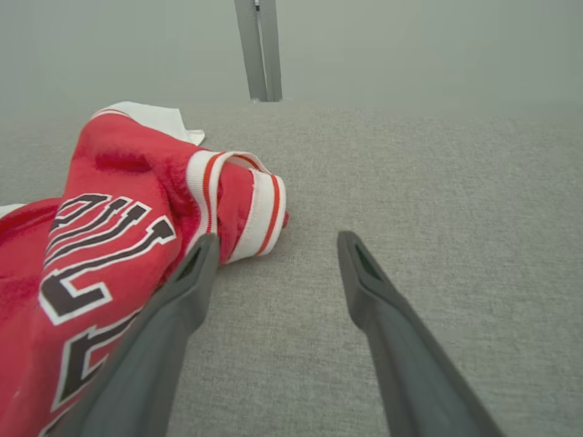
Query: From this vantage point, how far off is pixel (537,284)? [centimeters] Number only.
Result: 17.2
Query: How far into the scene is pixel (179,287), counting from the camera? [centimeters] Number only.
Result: 8.0
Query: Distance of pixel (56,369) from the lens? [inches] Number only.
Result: 3.8
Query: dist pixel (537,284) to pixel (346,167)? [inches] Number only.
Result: 5.6
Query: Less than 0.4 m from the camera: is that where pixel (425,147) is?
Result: Yep.
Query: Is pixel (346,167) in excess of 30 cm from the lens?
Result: Nope.
